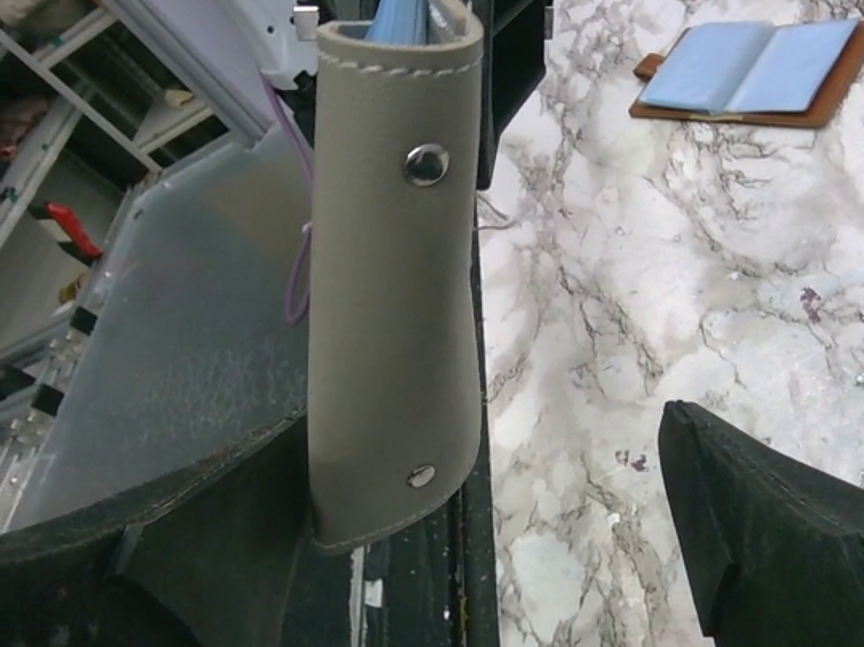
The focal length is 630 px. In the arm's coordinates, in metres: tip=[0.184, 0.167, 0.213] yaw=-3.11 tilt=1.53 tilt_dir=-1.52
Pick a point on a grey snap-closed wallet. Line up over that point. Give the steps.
Grey snap-closed wallet: pixel (392, 341)
Where the gripper would land: (692, 617)
Error right in the image: about 0.007 m (measured in the arm's xy plane; from this camera angle, the point appears left of the landing spot)
Error up in the image: about -0.012 m (measured in the arm's xy plane; from this camera angle, the point appears above the landing spot)
Image right, in the arm's axes = (cos(yaw), sin(yaw)) = (cos(-3.11), sin(-3.11)) = (-1.000, -0.032)
Image up, in the arm's axes = (-sin(yaw), cos(yaw)) = (0.032, -1.000)
Move = error right * image right + error up * image up = 0.007 * (-1.000, -0.032) + (-0.012) * (0.032, -1.000) = (-0.007, 0.012) m
Target = tip + move = (0.184, 0.167) + (-0.007, 0.012) = (0.177, 0.179) m
Length of the move = sqrt((-0.007)^2 + 0.012^2) = 0.014 m
Lined up to begin with (within 0.02 m)? 0.014 < 0.02, so yes
